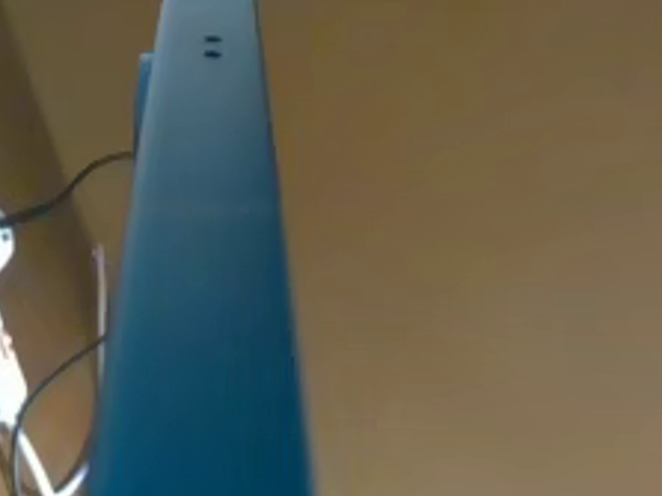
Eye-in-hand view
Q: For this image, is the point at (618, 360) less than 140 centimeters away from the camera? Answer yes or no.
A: Yes
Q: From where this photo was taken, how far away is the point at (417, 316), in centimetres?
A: 105.0 centimeters
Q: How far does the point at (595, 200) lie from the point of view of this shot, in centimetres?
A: 101.8 centimeters
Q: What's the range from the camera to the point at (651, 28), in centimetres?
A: 97.9 centimeters
